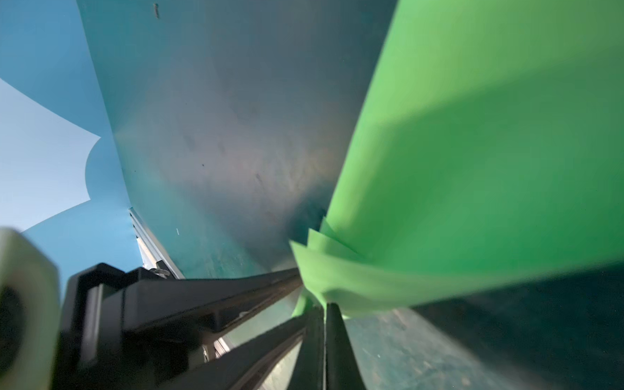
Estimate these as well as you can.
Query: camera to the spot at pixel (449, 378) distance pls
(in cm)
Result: Around 9.3 centimeters.
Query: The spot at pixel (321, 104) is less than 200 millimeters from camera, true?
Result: Yep.
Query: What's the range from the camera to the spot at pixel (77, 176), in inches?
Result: 19.2 inches from the camera.
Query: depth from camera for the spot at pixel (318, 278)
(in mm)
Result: That's 115 millimeters.
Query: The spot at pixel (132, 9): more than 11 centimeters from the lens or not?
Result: Yep.
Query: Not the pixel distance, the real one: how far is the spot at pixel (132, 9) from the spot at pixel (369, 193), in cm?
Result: Looks like 28.1 centimeters.
